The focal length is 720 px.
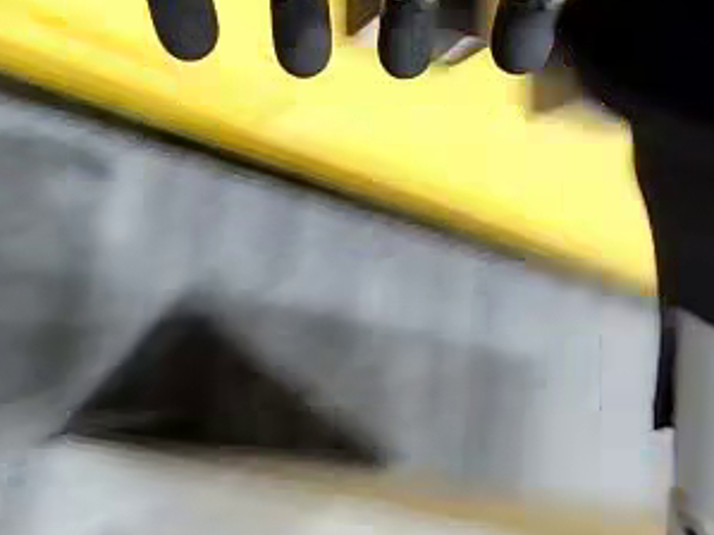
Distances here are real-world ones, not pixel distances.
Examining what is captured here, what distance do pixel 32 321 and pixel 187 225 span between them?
0.15 meters

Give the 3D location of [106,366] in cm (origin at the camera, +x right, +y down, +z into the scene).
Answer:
(-20.0, 7.9, 58.8)

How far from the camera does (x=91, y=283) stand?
59.0cm

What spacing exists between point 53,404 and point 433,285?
39.3 centimetres

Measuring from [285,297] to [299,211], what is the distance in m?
0.09

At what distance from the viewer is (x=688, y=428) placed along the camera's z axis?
0.08 metres

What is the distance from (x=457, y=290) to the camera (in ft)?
2.62

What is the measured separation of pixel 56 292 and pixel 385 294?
315 mm

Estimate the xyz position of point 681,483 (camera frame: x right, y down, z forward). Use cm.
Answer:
(4.0, 2.6, 8.6)

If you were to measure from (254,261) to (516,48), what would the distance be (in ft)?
1.76

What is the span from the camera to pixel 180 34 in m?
0.16

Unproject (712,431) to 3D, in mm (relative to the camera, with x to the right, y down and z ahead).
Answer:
(38, 17, 75)

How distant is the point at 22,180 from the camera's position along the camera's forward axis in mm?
575

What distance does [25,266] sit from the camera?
567 millimetres

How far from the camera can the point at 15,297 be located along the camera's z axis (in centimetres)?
56.1

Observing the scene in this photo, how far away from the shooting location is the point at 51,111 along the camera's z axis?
59.4 centimetres

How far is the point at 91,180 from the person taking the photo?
602 mm
